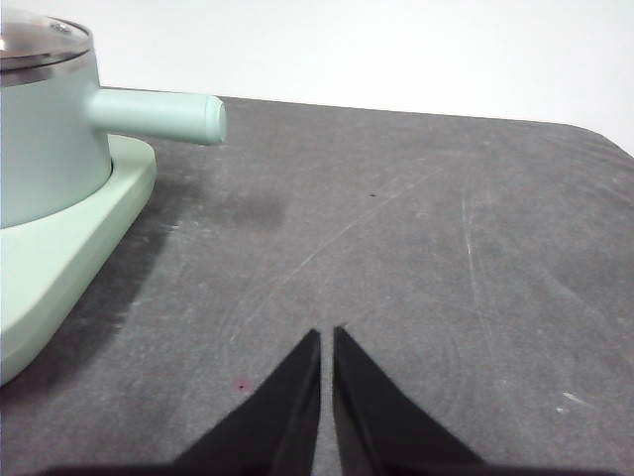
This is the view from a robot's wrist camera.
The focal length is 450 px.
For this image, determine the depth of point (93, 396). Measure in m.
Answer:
Its depth is about 0.236 m.
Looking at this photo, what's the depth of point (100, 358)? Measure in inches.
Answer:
It's 10.1 in away.
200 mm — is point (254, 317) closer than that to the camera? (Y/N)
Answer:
N
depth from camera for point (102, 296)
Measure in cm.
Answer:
About 30.0 cm.
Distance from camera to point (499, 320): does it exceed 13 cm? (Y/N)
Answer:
Y
